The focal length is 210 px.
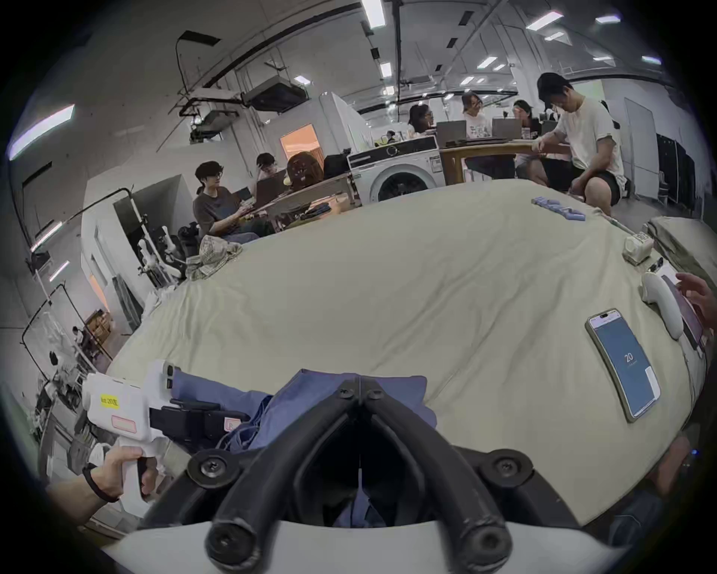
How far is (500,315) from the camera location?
0.235 meters

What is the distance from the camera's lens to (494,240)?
380mm

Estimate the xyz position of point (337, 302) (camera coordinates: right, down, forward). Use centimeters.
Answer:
(-3.7, 2.6, 37.6)

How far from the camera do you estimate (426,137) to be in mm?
1055

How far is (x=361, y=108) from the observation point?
18.621ft

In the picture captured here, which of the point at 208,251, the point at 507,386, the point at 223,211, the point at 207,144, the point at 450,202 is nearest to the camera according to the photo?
the point at 507,386

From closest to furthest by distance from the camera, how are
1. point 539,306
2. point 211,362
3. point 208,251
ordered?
point 539,306, point 211,362, point 208,251

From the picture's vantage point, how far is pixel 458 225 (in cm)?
48.2

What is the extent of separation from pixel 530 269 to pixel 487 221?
0.237m

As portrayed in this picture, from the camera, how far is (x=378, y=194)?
1329 mm

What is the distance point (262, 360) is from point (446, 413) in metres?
0.275

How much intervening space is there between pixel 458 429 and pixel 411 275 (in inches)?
10.51

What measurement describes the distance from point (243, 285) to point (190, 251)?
15.799 feet

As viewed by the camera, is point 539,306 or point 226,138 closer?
point 539,306

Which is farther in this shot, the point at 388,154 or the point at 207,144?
the point at 207,144

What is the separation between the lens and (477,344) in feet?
0.716

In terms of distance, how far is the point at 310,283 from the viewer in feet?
1.527

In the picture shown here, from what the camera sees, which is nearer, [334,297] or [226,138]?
[334,297]

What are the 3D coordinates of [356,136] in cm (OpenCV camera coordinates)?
(-6.2, -474.3, 561.8)

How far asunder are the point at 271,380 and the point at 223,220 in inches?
70.96

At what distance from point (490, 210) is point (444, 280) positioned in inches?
14.45

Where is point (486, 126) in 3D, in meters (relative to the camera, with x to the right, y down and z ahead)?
(1.306, -1.640, 1.501)

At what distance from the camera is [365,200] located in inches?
53.82
